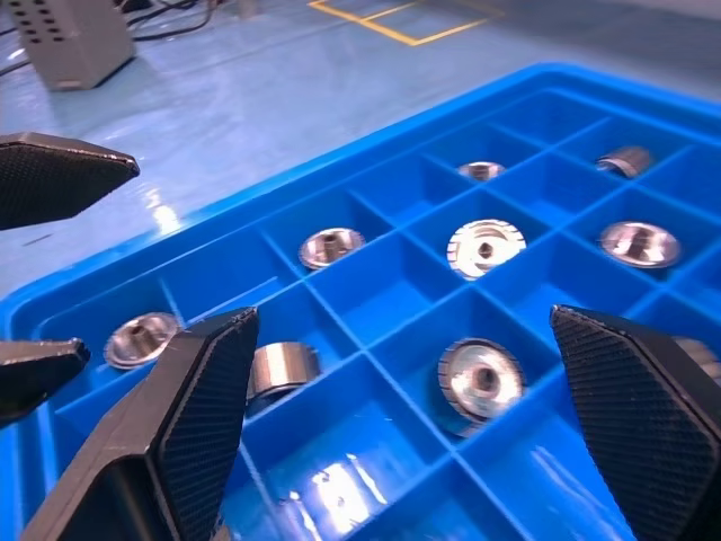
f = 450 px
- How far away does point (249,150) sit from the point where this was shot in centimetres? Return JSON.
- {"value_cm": 39.3}
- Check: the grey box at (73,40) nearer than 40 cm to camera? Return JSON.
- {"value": false}
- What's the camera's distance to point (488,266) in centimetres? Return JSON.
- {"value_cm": 21.5}
